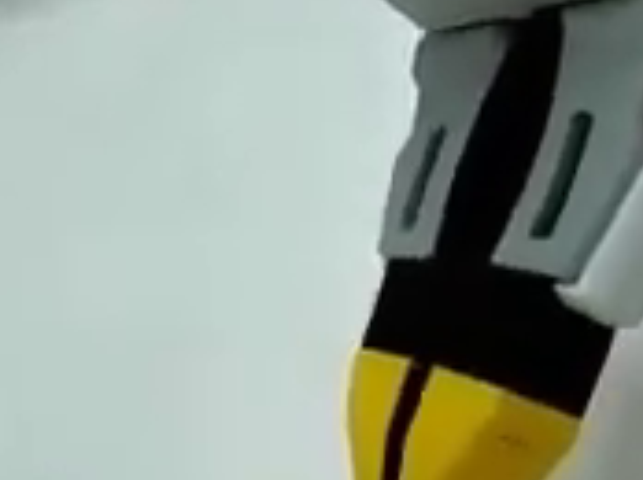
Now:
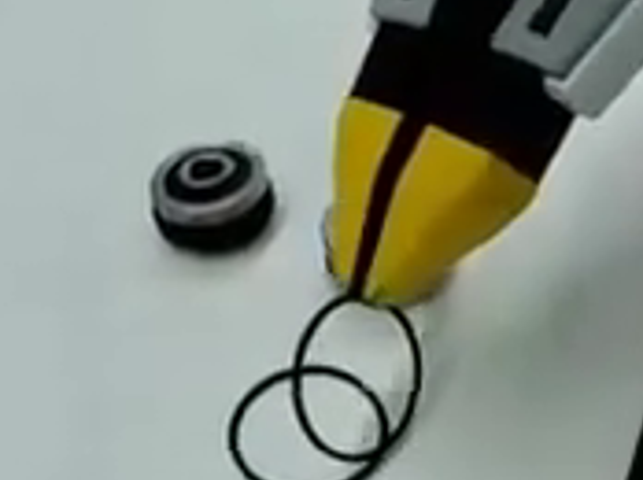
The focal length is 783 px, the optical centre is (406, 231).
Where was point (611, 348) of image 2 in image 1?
out of view
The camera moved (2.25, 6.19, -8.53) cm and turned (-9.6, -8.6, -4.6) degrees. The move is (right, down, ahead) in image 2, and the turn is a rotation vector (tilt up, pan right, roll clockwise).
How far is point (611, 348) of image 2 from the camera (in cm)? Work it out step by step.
Same point in image 1: out of view, so can't triangulate
Depth by eye ≈ 23.0 cm
